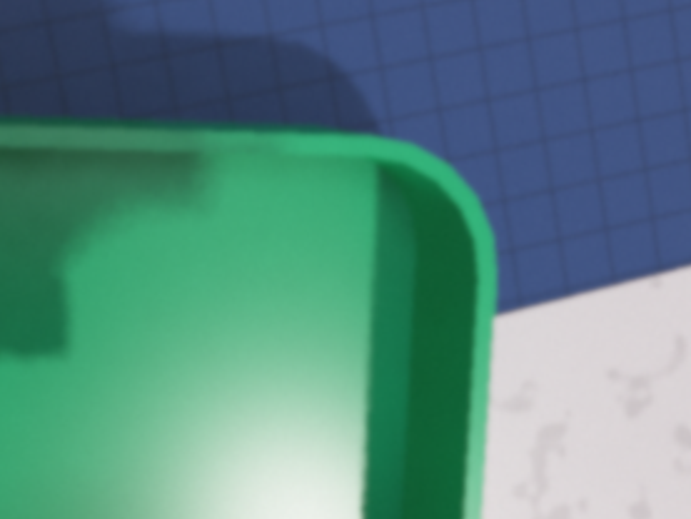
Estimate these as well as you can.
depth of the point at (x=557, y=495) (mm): 193
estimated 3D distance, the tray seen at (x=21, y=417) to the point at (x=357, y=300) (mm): 54
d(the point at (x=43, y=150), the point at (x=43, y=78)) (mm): 11
